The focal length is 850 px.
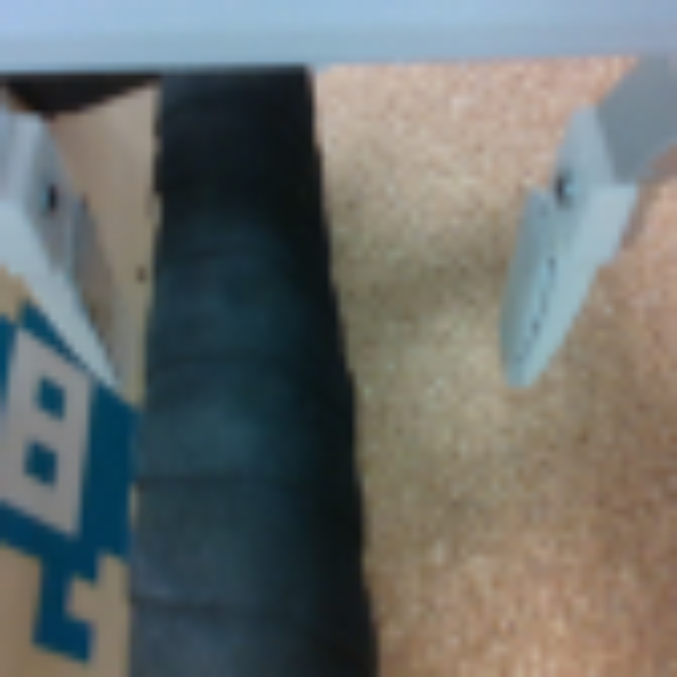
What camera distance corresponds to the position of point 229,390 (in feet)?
0.370

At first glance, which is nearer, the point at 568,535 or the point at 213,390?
the point at 213,390

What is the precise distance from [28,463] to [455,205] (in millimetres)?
207

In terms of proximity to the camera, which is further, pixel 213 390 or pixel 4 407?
pixel 4 407

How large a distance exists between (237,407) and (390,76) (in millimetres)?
309

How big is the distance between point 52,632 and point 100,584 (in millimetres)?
17

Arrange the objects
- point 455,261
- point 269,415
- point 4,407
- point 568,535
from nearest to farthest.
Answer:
point 269,415 → point 4,407 → point 568,535 → point 455,261

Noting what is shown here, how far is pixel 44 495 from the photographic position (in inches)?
6.85

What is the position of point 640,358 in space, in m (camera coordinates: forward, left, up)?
(0.263, -0.091, -0.006)

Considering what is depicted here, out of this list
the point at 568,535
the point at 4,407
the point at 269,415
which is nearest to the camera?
the point at 269,415

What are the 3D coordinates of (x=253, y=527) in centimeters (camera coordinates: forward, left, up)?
(10.1, 1.1, -2.3)

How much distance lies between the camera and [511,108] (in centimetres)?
34.4

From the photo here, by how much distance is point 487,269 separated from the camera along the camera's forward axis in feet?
1.012

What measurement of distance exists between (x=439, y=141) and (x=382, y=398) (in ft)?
0.392

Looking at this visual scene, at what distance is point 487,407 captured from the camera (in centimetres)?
27.9

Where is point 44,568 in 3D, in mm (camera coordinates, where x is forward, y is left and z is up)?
(168, 59, -45)

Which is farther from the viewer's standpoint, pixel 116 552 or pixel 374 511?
pixel 374 511

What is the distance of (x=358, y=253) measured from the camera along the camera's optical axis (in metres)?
0.344

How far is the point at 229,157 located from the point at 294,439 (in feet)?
0.178

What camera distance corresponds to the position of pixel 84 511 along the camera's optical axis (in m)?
0.182

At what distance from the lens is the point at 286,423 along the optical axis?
0.111m

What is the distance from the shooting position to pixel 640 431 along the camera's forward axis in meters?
0.251
